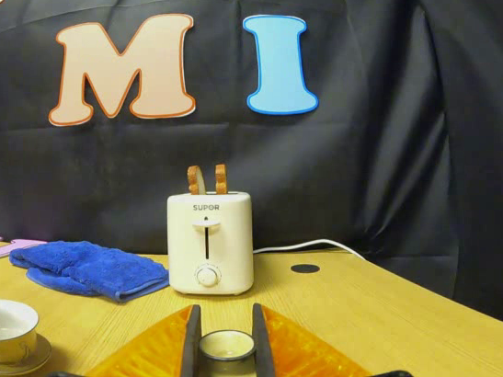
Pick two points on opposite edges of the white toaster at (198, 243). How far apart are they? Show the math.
Actual span ~ 13.2 cm
Opposite edges: (167, 244), (252, 242)
Span in the image = sqrt((252 - 167)**2 + (244 - 242)**2) = 85 px
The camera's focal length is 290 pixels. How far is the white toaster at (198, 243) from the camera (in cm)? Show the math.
Distance = focal length * actual span / span in the image = 290 * 13.2 / 85 = 45.0 cm
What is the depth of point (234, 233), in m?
0.43
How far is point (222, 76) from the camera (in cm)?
67.4
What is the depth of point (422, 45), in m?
0.60
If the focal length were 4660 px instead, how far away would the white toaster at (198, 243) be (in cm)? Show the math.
Distance = focal length * actual span / span in the image = 4660 * 13.2 / 85 = 723.7 cm
